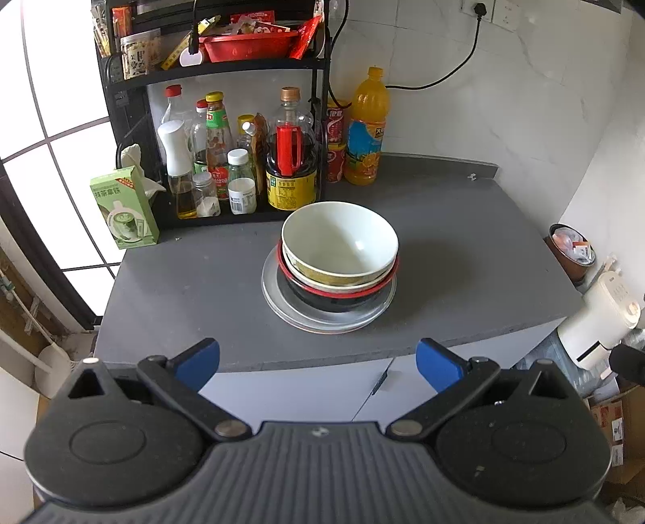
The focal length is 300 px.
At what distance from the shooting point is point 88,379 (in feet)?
0.230

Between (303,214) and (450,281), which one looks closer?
(303,214)

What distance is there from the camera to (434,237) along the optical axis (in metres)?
0.609

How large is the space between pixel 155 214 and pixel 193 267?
7.88 inches

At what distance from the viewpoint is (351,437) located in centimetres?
5.6

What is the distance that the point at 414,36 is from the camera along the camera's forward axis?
0.509m

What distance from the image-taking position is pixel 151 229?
1.732ft

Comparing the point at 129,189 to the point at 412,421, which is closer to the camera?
the point at 412,421

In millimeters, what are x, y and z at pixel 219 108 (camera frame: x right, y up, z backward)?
(-185, 297, -479)

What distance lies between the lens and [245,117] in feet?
1.710

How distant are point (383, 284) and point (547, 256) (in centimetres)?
55.2

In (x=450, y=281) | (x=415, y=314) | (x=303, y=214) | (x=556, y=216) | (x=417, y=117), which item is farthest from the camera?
(x=556, y=216)

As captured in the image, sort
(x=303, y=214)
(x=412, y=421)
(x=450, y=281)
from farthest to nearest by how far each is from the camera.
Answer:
(x=450, y=281)
(x=303, y=214)
(x=412, y=421)

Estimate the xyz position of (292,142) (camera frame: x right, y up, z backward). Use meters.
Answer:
(-0.046, 0.222, -0.496)

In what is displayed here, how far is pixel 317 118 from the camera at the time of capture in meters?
0.548

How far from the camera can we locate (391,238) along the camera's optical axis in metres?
0.403

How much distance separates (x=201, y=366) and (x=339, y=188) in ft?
2.118

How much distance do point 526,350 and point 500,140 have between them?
624mm

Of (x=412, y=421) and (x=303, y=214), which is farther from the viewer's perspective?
(x=303, y=214)

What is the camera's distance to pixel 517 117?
67.5 cm

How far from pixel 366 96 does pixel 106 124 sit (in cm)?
65.1

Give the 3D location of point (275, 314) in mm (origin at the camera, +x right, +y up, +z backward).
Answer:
(-69, -72, -464)

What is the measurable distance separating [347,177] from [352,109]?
0.178 meters
